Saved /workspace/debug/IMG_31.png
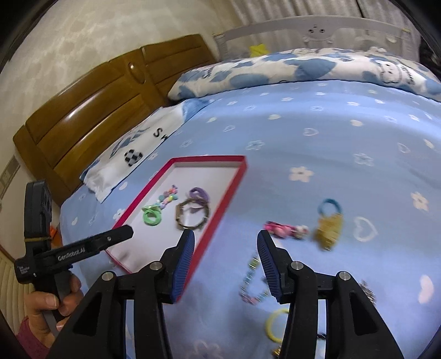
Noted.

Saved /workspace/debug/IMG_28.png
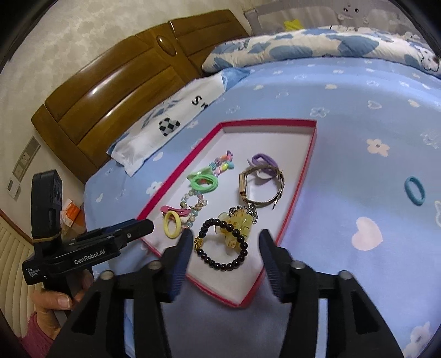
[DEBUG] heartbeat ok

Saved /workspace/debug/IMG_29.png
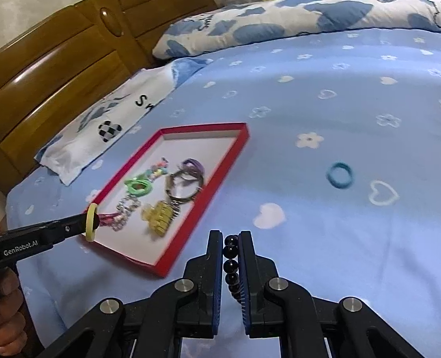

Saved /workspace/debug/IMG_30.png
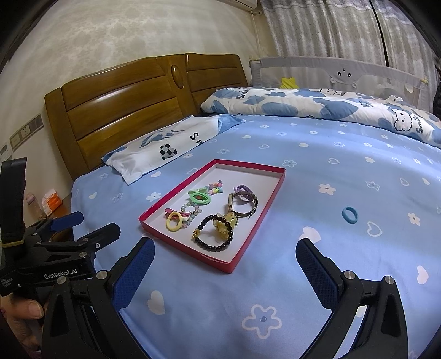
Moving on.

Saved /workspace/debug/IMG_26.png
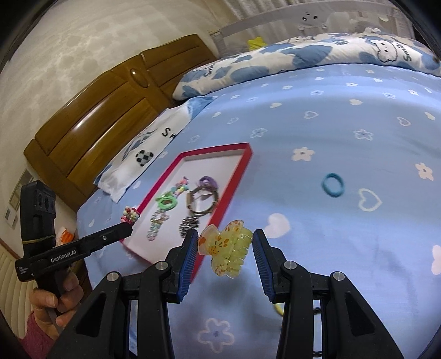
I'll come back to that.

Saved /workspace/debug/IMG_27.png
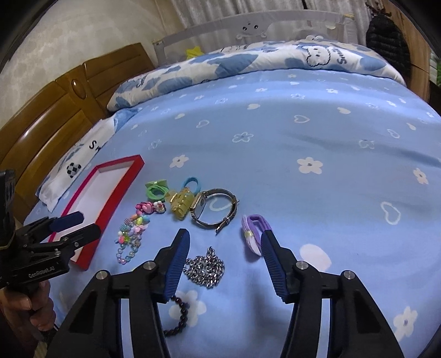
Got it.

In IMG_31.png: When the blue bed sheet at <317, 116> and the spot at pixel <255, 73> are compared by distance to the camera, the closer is the blue bed sheet at <317, 116>.
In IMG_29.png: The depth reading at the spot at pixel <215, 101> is 58.9 cm.
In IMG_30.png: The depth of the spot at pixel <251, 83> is 159.3 cm.
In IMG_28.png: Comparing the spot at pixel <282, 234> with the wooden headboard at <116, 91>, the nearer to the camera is the spot at pixel <282, 234>.
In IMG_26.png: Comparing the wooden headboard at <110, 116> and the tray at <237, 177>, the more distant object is the wooden headboard.
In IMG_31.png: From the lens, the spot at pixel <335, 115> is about 36.9 cm away.
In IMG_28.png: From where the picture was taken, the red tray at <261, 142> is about 29.5 cm away.
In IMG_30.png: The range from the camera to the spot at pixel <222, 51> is 127.0 cm.
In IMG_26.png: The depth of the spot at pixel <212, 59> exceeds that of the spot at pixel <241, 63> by 50.7 cm.
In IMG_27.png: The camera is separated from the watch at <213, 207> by 23.2 cm.
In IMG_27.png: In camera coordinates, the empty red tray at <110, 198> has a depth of 27.7 cm.
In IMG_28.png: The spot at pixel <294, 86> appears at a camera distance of 39.9 cm.
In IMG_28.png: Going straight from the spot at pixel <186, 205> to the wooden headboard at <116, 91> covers 82.6 cm.
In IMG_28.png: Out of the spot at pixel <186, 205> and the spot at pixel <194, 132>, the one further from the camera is the spot at pixel <194, 132>.
